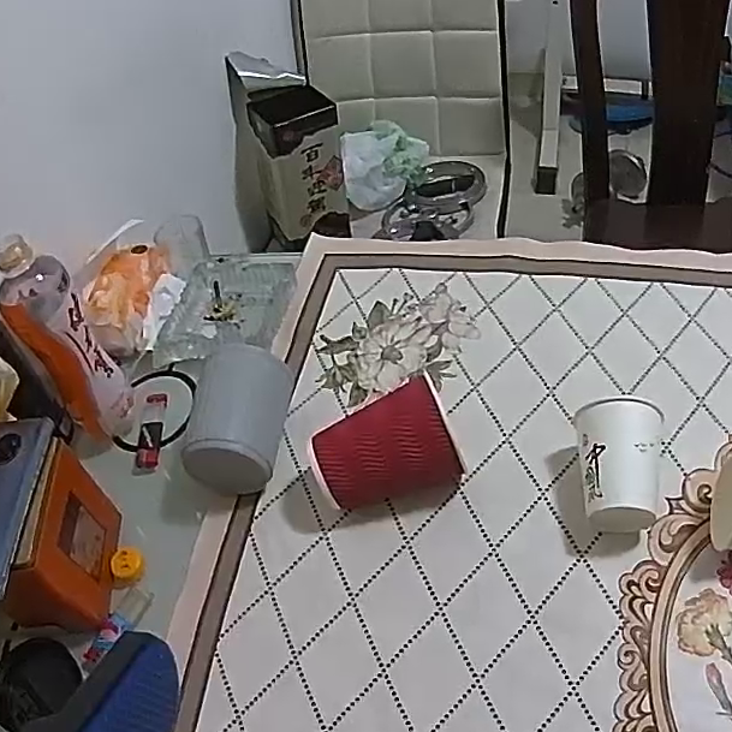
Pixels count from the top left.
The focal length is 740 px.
the red cup aperture needed: 3.0 in
the red cup max extent: 4.2 in
depth reading for the red cup: 22.2 in
depth at the juice bottle: 20.9 in
